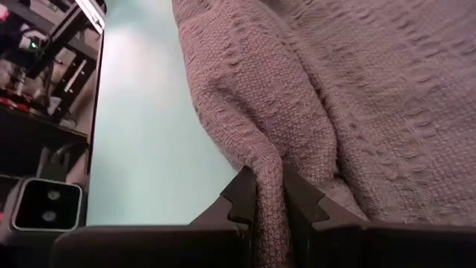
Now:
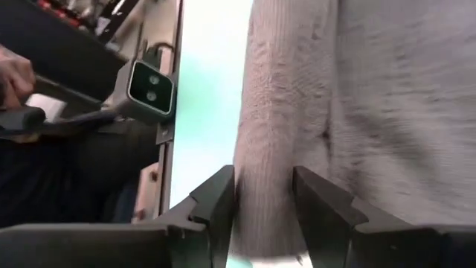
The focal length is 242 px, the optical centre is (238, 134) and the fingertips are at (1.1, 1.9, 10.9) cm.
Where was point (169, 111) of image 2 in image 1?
[75, 225]
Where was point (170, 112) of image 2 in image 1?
[76, 227]
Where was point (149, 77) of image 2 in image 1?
[47, 193]
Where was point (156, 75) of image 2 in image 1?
[56, 189]
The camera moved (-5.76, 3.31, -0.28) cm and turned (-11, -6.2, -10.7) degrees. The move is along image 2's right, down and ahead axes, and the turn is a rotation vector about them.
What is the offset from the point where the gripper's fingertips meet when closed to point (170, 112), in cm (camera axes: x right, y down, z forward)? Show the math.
In image 1: (76, 227)
Lens distortion: small
With the camera's turn undone = (76, 227) rotated by (11, 6.2, 10.7) degrees = (108, 147)
Disparity in x = 108 - 170 = -62 px
Pixels from centre = 108 - 238 = -130 px
Depth = (focal length × move right - pixels from centre × move ahead) / disparity = (242 × (-5.76) - (-130) × (-0.28)) / (-62) = (-1393.92 - 36.4) / (-62) = -1430.32 / (-62) = 23.1 cm
Right of the camera = (x - centre x) × depth / focal length = (170 - 238) × 23.1 / 242 = -6.5 cm
Down from the camera = (y - centre y) × depth / focal length = (112 - 134) × 23.1 / 242 = -2.1 cm
From the fingertips = (right, down, depth) - fingertips = (-6.5, -2.1, 23.1) - (1.1, 1.9, 10.9) = (-7.6, -4.0, 12.2) cm
Would closing now pinch that exact spot? no
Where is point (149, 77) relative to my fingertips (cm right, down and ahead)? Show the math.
In image 1: (47, 193)
Lens distortion: small
With the camera's turn undone = (47, 193) rotated by (11, 6.2, 10.7) degrees = (86, 112)
Disparity in x = 86 - 149 = -63 px
Pixels from centre = 86 - 238 = -152 px
Depth = (focal length × move right - pixels from centre × move ahead) / disparity = (242 × (-5.76) - (-152) × (-0.28)) / (-63) = (-1393.92 - 42.56) / (-63) = -1436.48 / (-63) = 22.8 cm
Right of the camera ≈ -8.5 cm
Down from the camera ≈ -5.4 cm
From the fingertips = (right, down, depth) - fingertips = (-8.5, -5.4, 22.8) - (1.1, 1.9, 10.9) = (-9.6, -7.3, 11.9) cm
Would closing now pinch that exact spot? no
